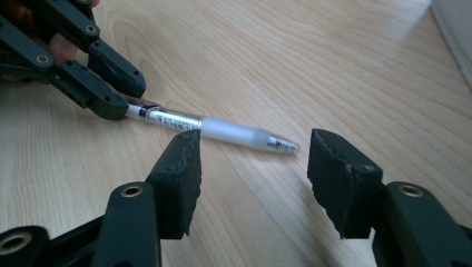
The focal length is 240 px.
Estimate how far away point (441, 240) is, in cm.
5.0
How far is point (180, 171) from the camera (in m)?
0.069
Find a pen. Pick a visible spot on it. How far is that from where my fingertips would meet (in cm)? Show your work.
Where the fingertips would meet: pixel (254, 147), depth ≈ 11.2 cm
Pen: pixel (220, 130), depth ≈ 13.2 cm
Ahead = object depth − fingertip depth = 13.2 − 11.2 = 2.0 cm
Right of the fingertips ≈ -1.7 cm
Down from the fingertips ≈ -0.8 cm
Straight-line distance = √(ahead² + right² + down²) = √(2.0² + (-1.7)² + (-0.8)²) = 2.7 cm
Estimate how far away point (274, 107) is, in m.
0.149
